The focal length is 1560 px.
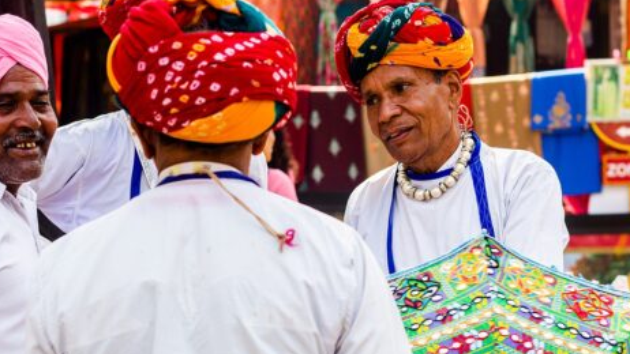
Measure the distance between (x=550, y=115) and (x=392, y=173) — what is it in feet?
20.9

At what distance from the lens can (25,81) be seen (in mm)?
3897

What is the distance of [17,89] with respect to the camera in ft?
12.7

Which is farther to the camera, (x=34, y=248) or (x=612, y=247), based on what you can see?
(x=612, y=247)

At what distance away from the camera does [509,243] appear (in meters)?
4.12

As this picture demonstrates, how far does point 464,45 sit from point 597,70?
6381mm

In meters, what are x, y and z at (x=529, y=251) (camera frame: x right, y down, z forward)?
(0.56, 0.19, 4.06)

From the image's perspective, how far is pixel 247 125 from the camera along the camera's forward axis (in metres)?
2.55

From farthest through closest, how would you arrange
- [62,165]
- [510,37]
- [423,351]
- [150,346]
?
1. [510,37]
2. [62,165]
3. [423,351]
4. [150,346]

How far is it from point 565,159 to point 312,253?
8.32 metres

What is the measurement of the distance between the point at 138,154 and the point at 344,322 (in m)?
2.37

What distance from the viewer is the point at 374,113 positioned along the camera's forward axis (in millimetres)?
4347

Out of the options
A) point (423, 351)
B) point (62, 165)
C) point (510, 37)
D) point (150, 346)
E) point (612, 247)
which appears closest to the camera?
point (150, 346)

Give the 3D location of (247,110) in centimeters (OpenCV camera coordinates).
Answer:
(-11, -11, 253)

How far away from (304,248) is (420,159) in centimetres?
184

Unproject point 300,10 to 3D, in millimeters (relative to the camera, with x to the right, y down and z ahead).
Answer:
(-112, -1323, 12455)

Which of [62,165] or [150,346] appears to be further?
[62,165]

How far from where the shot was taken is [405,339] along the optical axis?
259cm

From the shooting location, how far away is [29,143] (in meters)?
3.83

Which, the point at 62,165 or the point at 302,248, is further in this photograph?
the point at 62,165

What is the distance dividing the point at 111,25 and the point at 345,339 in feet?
6.71

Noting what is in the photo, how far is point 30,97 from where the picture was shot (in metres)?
3.91

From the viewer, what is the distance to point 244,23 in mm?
2580
